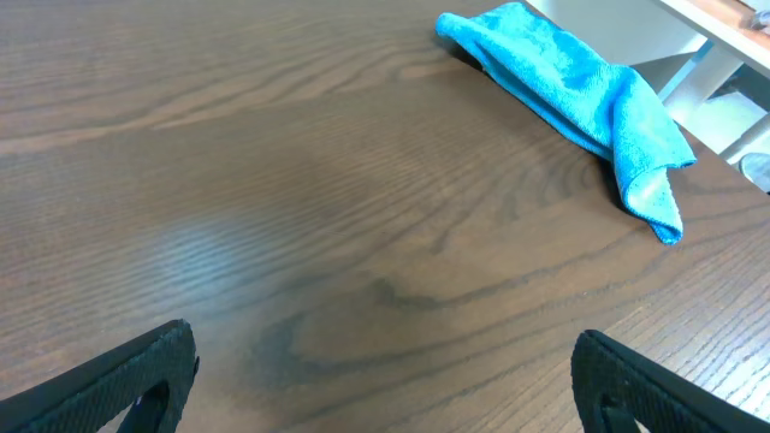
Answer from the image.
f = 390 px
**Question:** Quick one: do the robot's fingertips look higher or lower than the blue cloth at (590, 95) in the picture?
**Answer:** In the picture, the robot's fingertips appear lower than the blue cloth at (590, 95).

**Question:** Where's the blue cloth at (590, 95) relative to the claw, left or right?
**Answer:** Measured against the claw, the blue cloth at (590, 95) lies right.

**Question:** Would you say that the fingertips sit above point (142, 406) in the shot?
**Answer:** Yes.

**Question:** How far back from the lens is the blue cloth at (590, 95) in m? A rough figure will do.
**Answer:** The estimated depth of the blue cloth at (590, 95) from the camera is 0.37 m.

